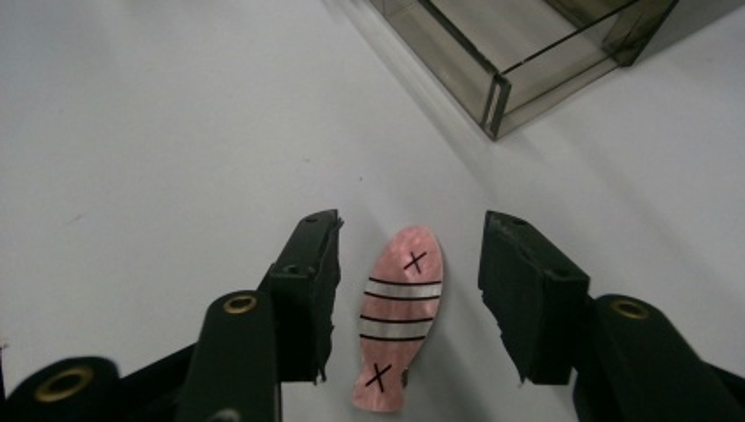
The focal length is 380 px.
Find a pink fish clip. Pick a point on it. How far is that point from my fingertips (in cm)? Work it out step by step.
Where the fingertips would meet: at (402, 233), depth ~ 11.2 cm
Pink fish clip: at (405, 282), depth ~ 12.1 cm
Ahead = object depth - fingertip depth = 12.1 - 11.2 = 0.9 cm
Right of the fingertips ~ 0.2 cm
Down from the fingertips ~ 1.6 cm
Straight-line distance = sqrt(ahead**2 + right**2 + down**2) = sqrt(0.9**2 + 0.2**2 + 1.6**2) = 1.8 cm
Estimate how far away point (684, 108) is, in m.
0.143
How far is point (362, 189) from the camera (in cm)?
14.0
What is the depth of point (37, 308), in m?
0.131
